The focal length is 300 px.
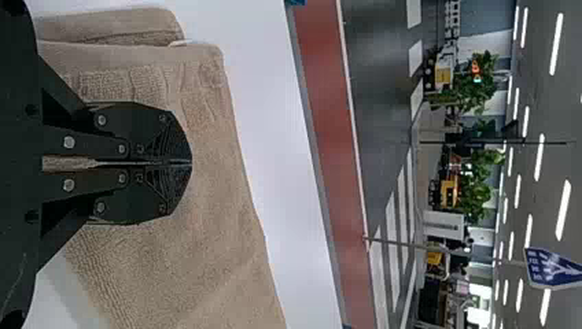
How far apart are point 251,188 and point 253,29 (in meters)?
0.18

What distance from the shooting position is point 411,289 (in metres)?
6.81

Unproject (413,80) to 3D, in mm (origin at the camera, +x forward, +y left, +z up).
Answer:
(6532, -2708, 1839)

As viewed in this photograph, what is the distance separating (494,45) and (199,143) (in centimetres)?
1619.6

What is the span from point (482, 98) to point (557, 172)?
104.35 inches

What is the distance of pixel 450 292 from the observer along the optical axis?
829.5cm

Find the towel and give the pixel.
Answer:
(227, 226)

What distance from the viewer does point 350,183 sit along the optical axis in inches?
120.87

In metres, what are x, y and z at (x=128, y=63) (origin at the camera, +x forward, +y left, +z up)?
(0.209, 0.116, 0.071)

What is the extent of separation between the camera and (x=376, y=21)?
12.513 feet

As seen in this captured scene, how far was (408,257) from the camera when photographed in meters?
6.34

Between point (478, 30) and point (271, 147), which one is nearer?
point (271, 147)

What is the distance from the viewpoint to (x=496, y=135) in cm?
566.0

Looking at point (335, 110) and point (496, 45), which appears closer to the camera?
point (335, 110)

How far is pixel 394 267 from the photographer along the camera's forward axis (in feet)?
17.01

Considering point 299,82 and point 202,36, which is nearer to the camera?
point 202,36

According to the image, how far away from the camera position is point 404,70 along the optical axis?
18.240ft

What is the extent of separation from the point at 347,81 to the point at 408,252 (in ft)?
15.67
